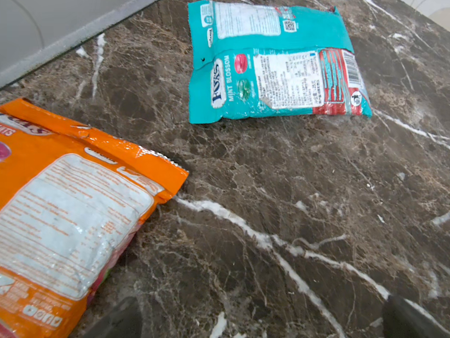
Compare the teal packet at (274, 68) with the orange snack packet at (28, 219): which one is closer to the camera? the orange snack packet
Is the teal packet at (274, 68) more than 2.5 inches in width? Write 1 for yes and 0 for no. 1
